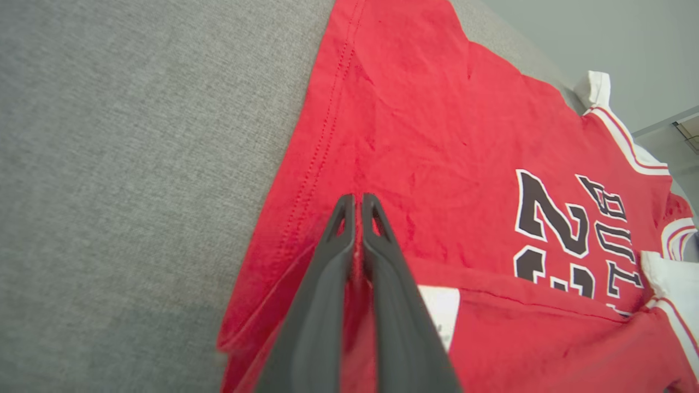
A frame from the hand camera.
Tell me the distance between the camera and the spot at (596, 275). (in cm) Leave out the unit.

17.7

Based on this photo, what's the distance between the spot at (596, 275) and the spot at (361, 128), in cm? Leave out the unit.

19.3

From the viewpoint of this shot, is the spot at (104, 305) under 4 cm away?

nope

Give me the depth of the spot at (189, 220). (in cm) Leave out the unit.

9.8

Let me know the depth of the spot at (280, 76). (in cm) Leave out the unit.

12.6

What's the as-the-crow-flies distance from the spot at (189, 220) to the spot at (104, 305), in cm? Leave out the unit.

3.8

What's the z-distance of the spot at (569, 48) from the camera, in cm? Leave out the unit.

55.0

